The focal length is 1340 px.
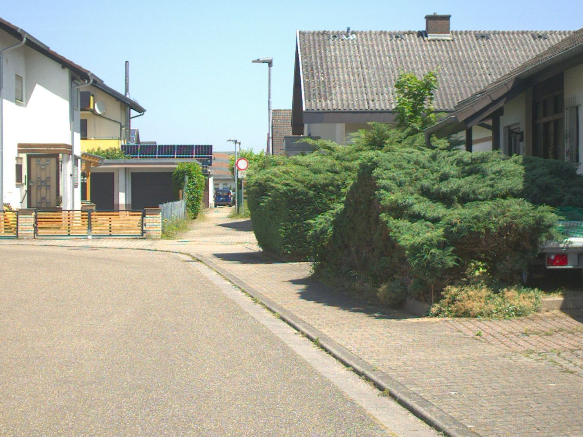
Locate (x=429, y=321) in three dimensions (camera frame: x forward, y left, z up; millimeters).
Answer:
(15055, -1550, -1144)

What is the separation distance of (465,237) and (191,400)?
20.6 feet

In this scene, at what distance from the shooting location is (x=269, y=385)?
10509 millimetres

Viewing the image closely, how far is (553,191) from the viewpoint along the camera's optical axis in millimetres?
17882

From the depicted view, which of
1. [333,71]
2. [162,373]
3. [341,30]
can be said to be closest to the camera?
[162,373]

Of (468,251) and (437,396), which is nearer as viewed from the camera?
(437,396)

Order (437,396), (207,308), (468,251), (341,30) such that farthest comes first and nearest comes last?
(341,30) → (207,308) → (468,251) → (437,396)

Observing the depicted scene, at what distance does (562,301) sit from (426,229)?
5.97 ft

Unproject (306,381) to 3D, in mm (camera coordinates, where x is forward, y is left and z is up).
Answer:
(10790, -118, -1298)

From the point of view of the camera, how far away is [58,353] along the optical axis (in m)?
12.4

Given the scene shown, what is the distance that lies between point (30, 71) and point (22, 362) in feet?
116

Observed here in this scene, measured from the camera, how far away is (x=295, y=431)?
8537 mm

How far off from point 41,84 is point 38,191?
3743 millimetres

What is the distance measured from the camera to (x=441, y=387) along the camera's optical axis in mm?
10290

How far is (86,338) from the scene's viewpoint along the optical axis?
44.5ft

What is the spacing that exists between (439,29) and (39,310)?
3453 cm

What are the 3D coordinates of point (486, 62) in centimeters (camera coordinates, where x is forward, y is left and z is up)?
(4687, -680, 541)

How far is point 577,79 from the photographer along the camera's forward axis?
23.1m

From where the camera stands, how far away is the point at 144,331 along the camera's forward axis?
14.4m

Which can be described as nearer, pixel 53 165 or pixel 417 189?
pixel 417 189

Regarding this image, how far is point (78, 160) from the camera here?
155 feet

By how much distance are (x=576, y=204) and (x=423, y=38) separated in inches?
1250

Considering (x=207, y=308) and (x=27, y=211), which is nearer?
(x=207, y=308)
